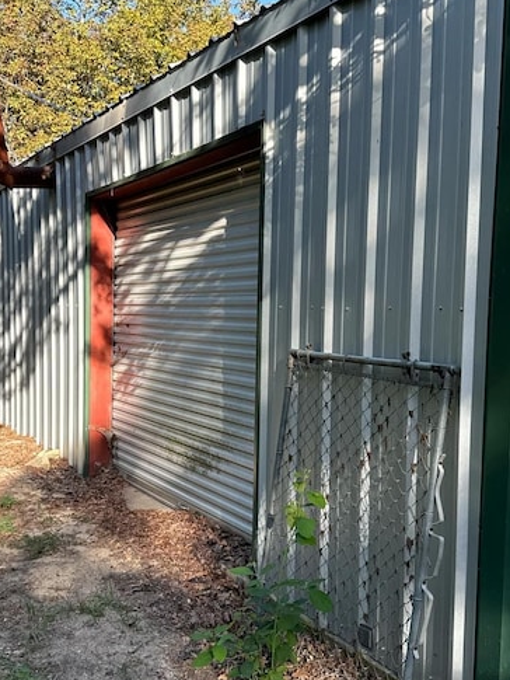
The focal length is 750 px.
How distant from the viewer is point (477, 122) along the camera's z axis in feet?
8.75

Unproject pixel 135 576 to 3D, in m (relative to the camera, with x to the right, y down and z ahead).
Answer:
(-0.72, 1.42, 4.35)

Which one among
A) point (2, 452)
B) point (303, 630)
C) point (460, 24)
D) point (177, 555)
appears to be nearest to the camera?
point (460, 24)

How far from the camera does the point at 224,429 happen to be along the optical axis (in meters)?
4.88

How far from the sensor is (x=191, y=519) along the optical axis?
16.9 feet

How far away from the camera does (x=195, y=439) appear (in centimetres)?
529

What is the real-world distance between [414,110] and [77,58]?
18.2 m

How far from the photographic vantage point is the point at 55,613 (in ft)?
12.4

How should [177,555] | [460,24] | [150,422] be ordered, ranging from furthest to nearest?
[150,422], [177,555], [460,24]

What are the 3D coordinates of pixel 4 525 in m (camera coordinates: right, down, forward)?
(-1.83, 1.35, 5.26)

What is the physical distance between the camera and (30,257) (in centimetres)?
804

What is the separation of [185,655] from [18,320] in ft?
19.3

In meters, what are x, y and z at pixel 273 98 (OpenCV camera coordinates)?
(0.09, -1.23, 3.91)

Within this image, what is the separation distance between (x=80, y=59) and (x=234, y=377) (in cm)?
1678

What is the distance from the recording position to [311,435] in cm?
358

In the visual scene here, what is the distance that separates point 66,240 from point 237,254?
2.81 meters

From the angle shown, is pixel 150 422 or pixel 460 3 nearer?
pixel 460 3

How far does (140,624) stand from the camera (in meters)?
3.69

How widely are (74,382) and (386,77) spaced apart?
457 centimetres

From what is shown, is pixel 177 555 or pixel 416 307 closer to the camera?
pixel 416 307

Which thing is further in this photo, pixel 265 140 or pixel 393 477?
pixel 265 140

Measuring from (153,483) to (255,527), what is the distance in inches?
78.9

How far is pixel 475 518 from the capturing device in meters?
2.62
